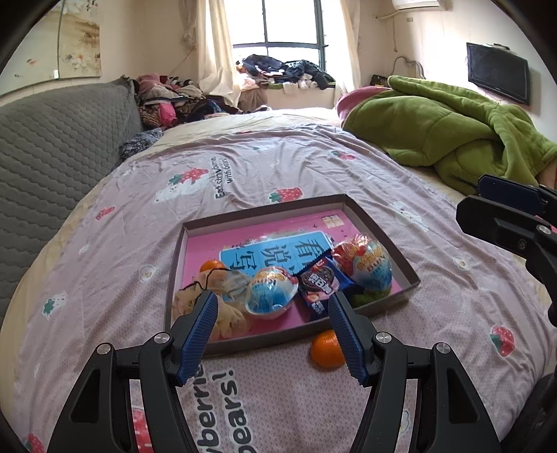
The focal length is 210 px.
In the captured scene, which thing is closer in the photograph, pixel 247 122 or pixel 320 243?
pixel 320 243

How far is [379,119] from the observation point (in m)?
0.62

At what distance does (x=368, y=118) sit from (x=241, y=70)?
7.858 feet

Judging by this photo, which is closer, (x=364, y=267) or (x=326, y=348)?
(x=326, y=348)

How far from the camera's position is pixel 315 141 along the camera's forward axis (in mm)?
668

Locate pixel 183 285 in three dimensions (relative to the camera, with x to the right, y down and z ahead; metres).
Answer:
(-0.129, 0.066, 0.280)

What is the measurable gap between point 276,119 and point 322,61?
8.796 feet

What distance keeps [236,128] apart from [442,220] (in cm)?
104.4

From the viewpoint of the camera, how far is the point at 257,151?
641mm

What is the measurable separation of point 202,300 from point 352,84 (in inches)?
116.99

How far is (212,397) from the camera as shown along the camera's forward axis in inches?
6.50

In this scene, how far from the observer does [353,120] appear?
70.2cm

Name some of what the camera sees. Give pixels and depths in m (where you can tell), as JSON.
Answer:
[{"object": "shallow brown box", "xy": [265, 211], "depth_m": 0.372}, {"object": "blue biscuit packet", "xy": [319, 284], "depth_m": 0.230}, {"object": "window", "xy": [293, 24]}, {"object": "green blanket", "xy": [449, 136]}, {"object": "cloth pouch", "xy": [226, 314], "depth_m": 0.199}]

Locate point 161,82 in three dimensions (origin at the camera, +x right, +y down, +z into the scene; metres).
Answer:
(-1.074, -1.477, 1.412)

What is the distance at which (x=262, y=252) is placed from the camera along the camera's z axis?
1.049 ft

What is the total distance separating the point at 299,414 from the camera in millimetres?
146

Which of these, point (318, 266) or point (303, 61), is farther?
point (303, 61)

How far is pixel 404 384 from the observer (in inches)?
1.88
